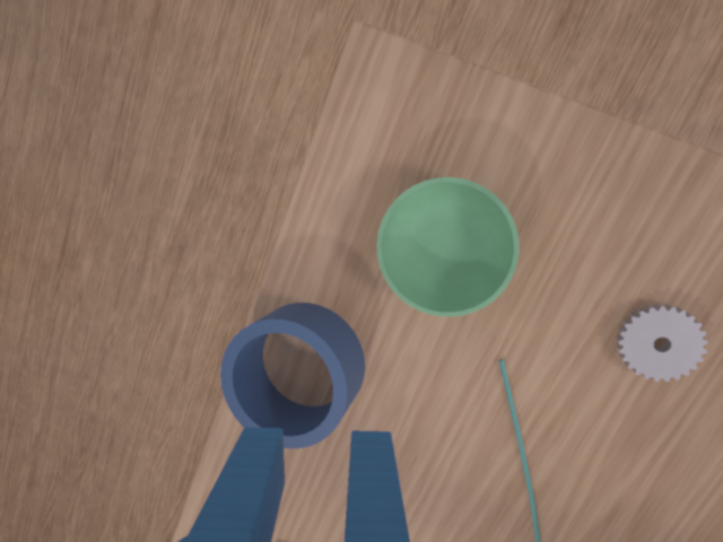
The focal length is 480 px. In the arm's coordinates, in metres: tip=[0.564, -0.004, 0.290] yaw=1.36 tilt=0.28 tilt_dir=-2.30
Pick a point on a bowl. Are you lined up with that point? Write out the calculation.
Bowl: at (447, 246)
Where the gripper would land: (440, 265)
Offset right in the picture ≈ 0.004 m
Offset up in the picture ≈ 0.013 m
Picture right, in the arm's axes = (cos(yaw), sin(yaw)) = (cos(1.36), sin(1.36)) = (0.209, 0.978)
Picture up, in the arm's axes = (-sin(yaw), cos(yaw)) = (-0.978, 0.209)
Move = offset right × picture right + offset up × picture up = 0.004 × (0.209, 0.978) + 0.013 × (-0.978, 0.209) = (-0.012, 0.007) m
Goal = tip + move = (0.564, -0.004) + (-0.012, 0.007) = (0.552, 0.003) m
Distance to move = √((-0.012)² + 0.007²) = 0.014 m
Lined up (within 0.02 m)? 0.014 < 0.02, so yes
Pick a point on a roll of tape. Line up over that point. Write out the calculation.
Roll of tape: at (262, 394)
Where the gripper would land: (440, 265)
Offset right in the picture ≈ -0.130 m
Offset up in the picture ≈ -0.108 m
Picture right, in the arm's axes = (cos(yaw), sin(yaw)) = (cos(1.36), sin(1.36)) = (0.209, 0.978)
Picture up, in the arm's axes = (-sin(yaw), cos(yaw)) = (-0.978, 0.209)
Move = offset right × picture right + offset up × picture up = -0.130 × (0.209, 0.978) + (-0.108) × (-0.978, 0.209) = (0.078, -0.150) m
Goal = tip + move = (0.564, -0.004) + (0.078, -0.150) = (0.642, -0.154) m
Distance to move = √(0.078² + (-0.150)²) = 0.169 m
Lined up to begin with (within 0.02 m)? 0.169 ≥ 0.02, so no
